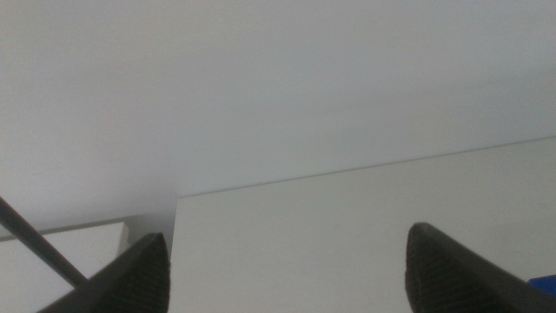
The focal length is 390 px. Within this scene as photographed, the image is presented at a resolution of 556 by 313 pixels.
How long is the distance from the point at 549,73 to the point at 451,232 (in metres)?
0.30

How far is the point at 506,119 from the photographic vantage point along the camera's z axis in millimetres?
687

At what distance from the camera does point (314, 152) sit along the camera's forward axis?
2.296 feet

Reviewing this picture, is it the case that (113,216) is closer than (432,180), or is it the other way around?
(432,180)

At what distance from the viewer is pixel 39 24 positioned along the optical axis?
1.650ft

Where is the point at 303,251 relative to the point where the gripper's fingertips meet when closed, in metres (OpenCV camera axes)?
(0.039, 0.125, 0.524)

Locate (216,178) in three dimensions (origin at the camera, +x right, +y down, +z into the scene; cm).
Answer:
(-11.2, 4.1, 72.6)

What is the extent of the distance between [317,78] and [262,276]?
321 mm

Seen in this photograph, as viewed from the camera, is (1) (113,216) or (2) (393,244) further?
(1) (113,216)

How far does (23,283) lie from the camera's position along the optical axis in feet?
2.29

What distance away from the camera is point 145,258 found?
0.10 metres

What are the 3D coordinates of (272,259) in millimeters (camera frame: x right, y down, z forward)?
(-8, 169, 644)

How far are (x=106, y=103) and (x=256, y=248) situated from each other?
329 millimetres

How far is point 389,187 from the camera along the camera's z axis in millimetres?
701

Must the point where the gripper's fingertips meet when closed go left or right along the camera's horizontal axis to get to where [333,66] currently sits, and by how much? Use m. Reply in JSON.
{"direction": "right", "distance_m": 0.078}

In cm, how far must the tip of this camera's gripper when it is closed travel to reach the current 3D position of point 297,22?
45.9

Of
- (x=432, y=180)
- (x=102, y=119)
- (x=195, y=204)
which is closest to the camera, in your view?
(x=102, y=119)

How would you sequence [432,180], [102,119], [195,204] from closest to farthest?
[102,119]
[432,180]
[195,204]

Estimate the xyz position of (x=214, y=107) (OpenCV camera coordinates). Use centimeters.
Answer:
(-9.8, -7.6, 61.2)

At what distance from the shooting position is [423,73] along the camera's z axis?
0.60m

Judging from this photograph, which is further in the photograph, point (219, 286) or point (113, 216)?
point (113, 216)

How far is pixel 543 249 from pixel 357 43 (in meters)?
0.41

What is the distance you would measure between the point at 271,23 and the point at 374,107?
0.22 meters

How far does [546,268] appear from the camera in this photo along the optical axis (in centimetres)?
56.2

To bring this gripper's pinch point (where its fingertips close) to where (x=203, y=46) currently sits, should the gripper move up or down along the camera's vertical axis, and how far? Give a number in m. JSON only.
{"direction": "up", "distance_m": 0.182}

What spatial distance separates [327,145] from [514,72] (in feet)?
1.02

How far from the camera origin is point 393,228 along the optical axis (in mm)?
645
